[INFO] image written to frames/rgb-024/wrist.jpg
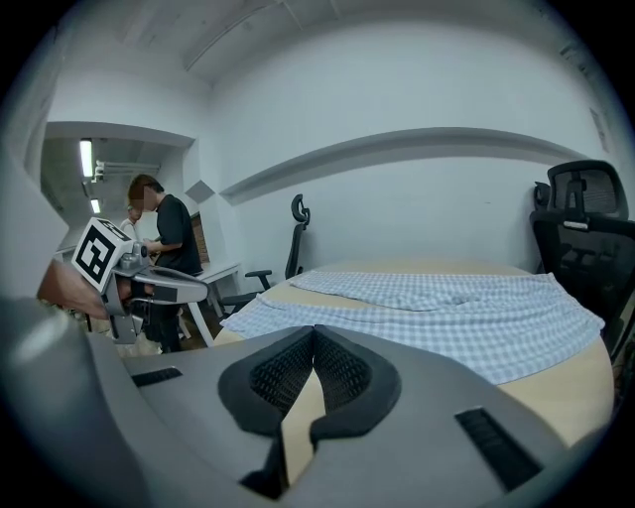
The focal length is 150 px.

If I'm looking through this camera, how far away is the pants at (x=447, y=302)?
roughly 11.2in

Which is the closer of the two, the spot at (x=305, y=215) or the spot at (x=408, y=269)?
the spot at (x=408, y=269)

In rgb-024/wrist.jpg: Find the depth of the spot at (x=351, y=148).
roughly 37.2in

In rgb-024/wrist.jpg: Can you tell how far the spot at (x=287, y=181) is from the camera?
roughly 47.6in

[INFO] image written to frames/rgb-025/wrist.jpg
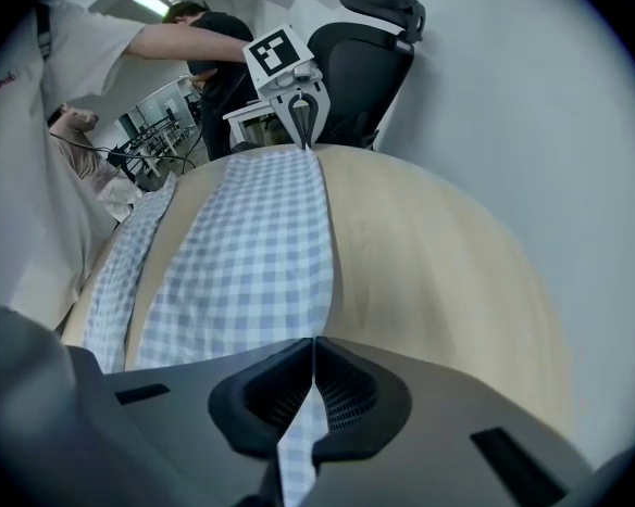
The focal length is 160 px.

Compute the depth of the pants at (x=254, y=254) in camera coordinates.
roughly 6.5in

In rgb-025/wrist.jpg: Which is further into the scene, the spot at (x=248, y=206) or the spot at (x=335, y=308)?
the spot at (x=248, y=206)

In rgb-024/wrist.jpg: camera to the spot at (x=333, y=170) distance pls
roughly 41.6in

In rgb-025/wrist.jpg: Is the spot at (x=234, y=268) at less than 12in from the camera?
yes

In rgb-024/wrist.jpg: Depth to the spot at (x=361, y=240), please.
roughly 43.1in

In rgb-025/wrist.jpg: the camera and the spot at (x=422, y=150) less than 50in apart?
yes

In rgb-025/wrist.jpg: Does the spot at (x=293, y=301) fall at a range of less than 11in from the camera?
yes

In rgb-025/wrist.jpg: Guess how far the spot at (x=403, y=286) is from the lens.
roughly 5.2in

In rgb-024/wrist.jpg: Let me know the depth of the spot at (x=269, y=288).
roughly 53.3in

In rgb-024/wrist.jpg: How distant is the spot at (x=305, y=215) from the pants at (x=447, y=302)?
roughly 35.6in

